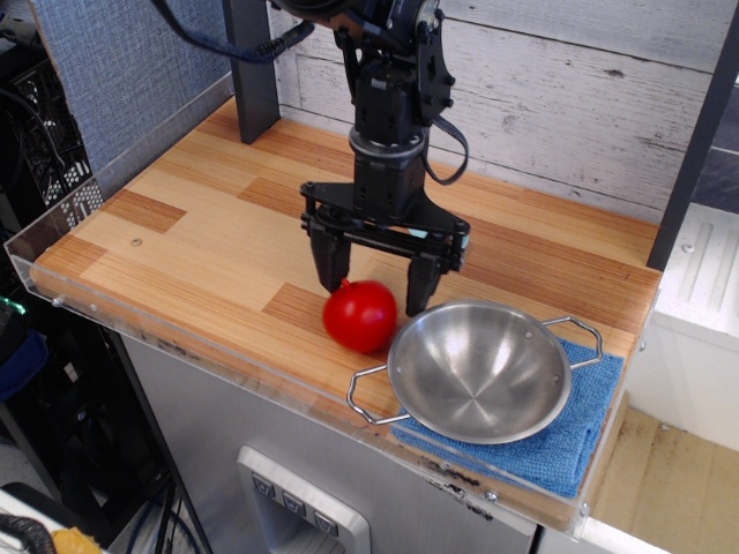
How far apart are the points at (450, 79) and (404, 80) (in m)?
0.03
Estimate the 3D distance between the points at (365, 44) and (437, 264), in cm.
12.4
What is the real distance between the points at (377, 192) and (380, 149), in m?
0.03
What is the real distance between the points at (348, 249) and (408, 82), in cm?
13.3
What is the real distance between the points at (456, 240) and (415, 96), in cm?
8.5
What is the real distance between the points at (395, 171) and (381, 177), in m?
0.009
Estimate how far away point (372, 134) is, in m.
0.36
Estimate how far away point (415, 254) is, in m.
0.41
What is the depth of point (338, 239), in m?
0.42
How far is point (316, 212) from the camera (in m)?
0.41
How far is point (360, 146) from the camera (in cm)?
36.0
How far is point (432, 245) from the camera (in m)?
0.40
